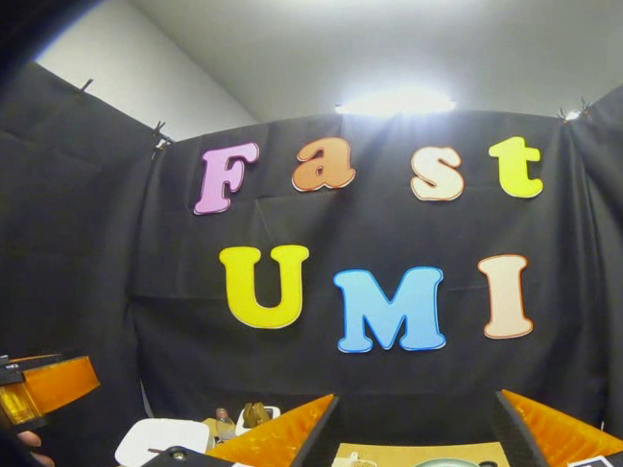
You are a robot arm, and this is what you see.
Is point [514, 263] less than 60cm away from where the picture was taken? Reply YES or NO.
NO
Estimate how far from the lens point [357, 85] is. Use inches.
~108in
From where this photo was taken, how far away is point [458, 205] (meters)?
~0.94m
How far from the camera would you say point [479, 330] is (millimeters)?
~794mm
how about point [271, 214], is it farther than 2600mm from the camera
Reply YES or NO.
NO
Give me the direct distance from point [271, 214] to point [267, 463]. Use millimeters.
~1039mm
